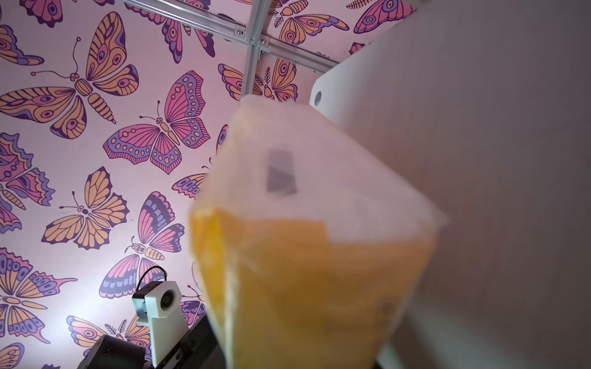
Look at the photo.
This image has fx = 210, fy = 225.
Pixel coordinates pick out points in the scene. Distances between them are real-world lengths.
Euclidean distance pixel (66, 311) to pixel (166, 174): 456 mm
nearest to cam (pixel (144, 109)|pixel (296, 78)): Pixel (144, 109)
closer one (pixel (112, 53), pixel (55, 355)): Pixel (112, 53)
